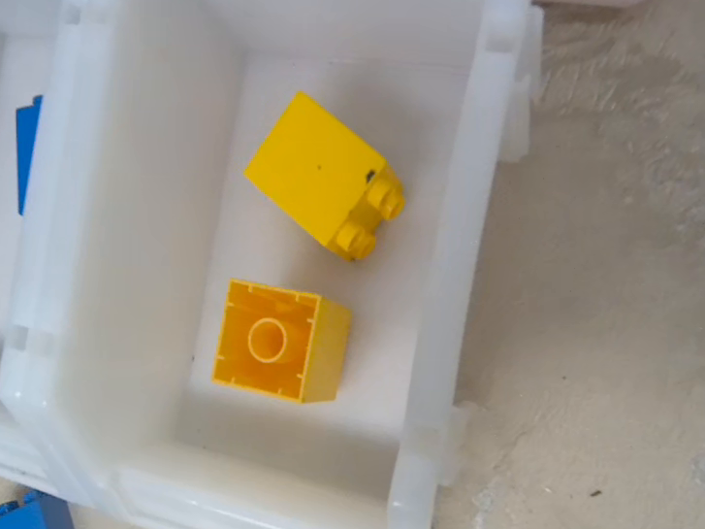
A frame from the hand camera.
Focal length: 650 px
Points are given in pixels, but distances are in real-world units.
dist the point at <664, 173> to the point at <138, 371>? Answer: approx 18.4 cm
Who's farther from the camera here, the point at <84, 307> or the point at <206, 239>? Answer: The point at <206, 239>, by depth.
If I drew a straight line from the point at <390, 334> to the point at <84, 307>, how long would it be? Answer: About 10.3 cm, straight-line.
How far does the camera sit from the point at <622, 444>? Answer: 21.2 cm.
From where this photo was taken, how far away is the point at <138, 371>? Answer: About 22.0 cm from the camera.
